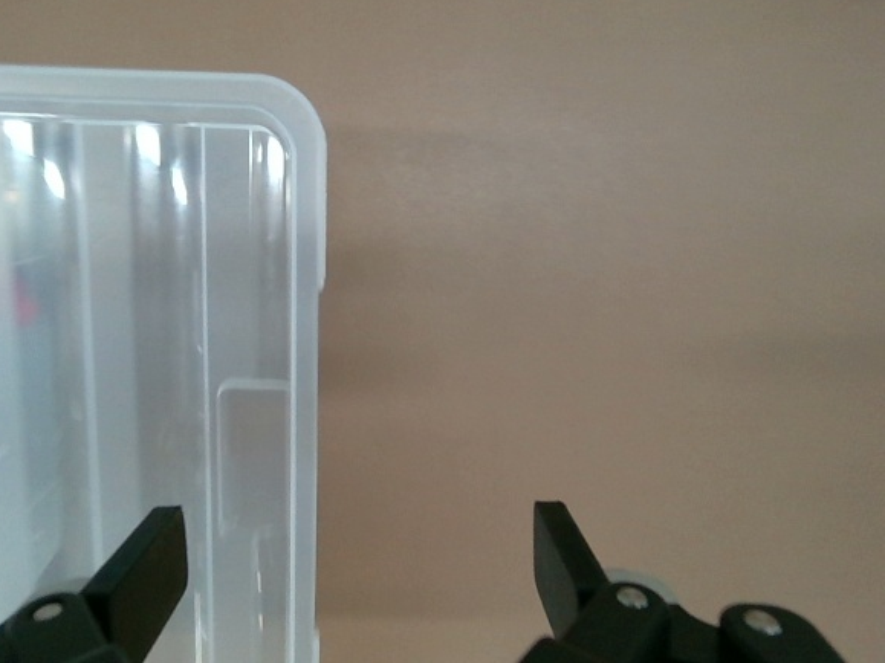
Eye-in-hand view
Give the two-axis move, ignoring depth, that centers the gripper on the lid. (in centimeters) Left by 16.8 cm and up by 10.0 cm
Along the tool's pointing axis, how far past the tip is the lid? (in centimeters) 15.1 cm
